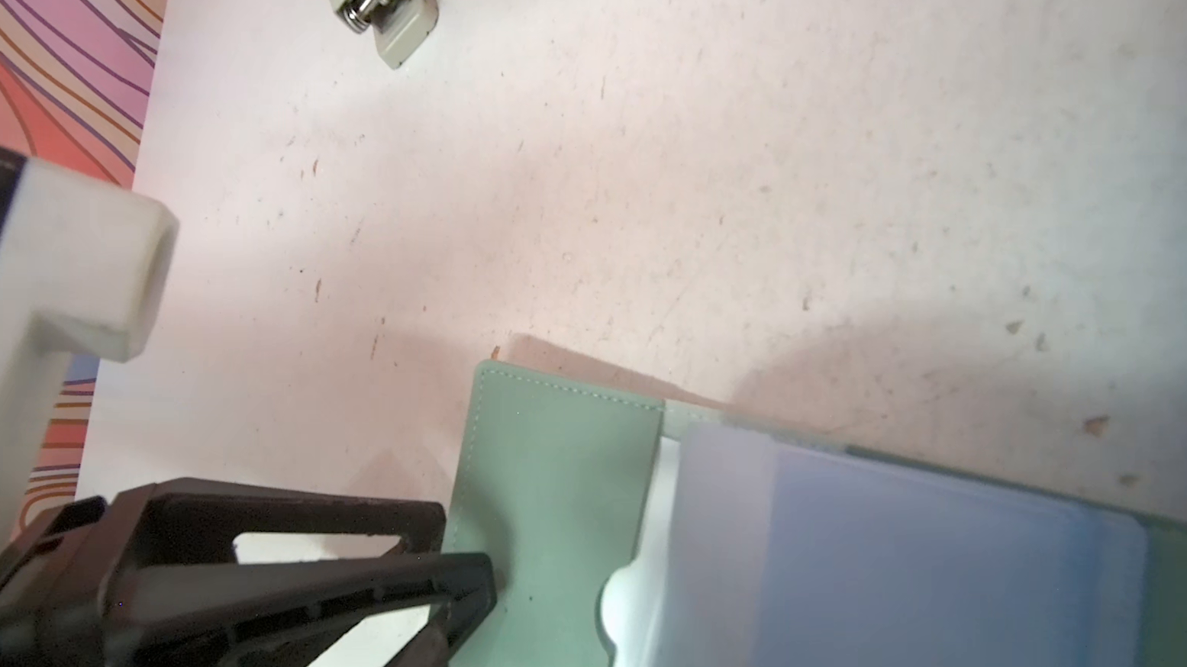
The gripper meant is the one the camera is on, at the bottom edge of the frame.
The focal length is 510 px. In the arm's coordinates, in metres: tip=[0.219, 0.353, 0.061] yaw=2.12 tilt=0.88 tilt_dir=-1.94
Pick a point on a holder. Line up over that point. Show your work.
Holder: at (546, 513)
Spot straight below the gripper: (652, 609)
Error right in the picture ~ -0.029 m
Error up in the picture ~ 0.021 m
Picture right, in the arm's axes = (cos(yaw), sin(yaw)) = (cos(2.12), sin(2.12)) = (-0.522, 0.853)
Picture up, in the arm's axes = (-sin(yaw), cos(yaw)) = (-0.853, -0.522)
Move = error right * picture right + error up * picture up = -0.029 * (-0.522, 0.853) + 0.021 * (-0.853, -0.522) = (-0.003, -0.036) m
Target = tip + move = (0.219, 0.353) + (-0.003, -0.036) = (0.216, 0.317) m
Length of the move = sqrt((-0.003)**2 + (-0.036)**2) = 0.036 m
Lined up already (within 0.02 m)? 0.036 >= 0.02, so no
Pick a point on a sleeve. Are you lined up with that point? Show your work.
Sleeve: at (911, 623)
Spot straight below the gripper: (652, 609)
Error right in the picture ~ 0.054 m
Error up in the picture ~ 0.004 m
Picture right, in the arm's axes = (cos(yaw), sin(yaw)) = (cos(2.12), sin(2.12)) = (-0.522, 0.853)
Picture up, in the arm's axes = (-sin(yaw), cos(yaw)) = (-0.853, -0.522)
Move = error right * picture right + error up * picture up = 0.054 * (-0.522, 0.853) + 0.004 * (-0.853, -0.522) = (-0.032, 0.044) m
Target = tip + move = (0.219, 0.353) + (-0.032, 0.044) = (0.187, 0.397) m
Length of the move = sqrt((-0.032)**2 + 0.044**2) = 0.054 m
Lined up (within 0.02 m)? 0.054 >= 0.02, so no
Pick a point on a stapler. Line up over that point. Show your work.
Stapler: at (380, 5)
Spot straight below the gripper: (652, 609)
Error right in the picture ~ -0.101 m
Error up in the picture ~ 0.207 m
Picture right, in the arm's axes = (cos(yaw), sin(yaw)) = (cos(2.12), sin(2.12)) = (-0.522, 0.853)
Picture up, in the arm's axes = (-sin(yaw), cos(yaw)) = (-0.853, -0.522)
Move = error right * picture right + error up * picture up = -0.101 * (-0.522, 0.853) + 0.207 * (-0.853, -0.522) = (-0.124, -0.194) m
Target = tip + move = (0.219, 0.353) + (-0.124, -0.194) = (0.095, 0.159) m
Length of the move = sqrt((-0.124)**2 + (-0.194)**2) = 0.230 m
Lined up already (within 0.02 m)? 0.230 >= 0.02, so no
